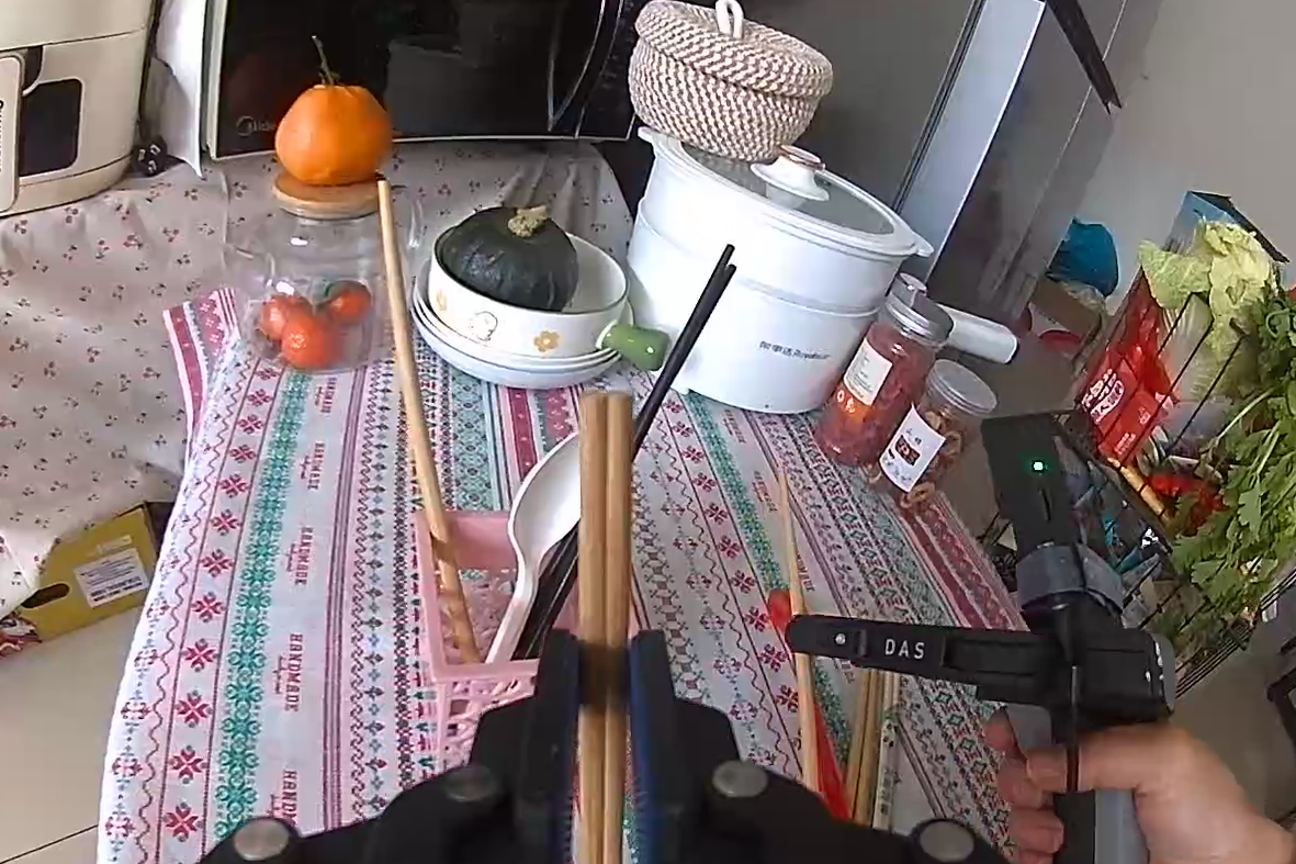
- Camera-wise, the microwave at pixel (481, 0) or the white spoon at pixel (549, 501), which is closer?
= white spoon
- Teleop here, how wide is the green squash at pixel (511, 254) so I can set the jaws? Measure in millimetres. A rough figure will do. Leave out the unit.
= 100
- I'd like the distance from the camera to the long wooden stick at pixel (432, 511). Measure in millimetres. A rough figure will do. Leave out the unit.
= 246
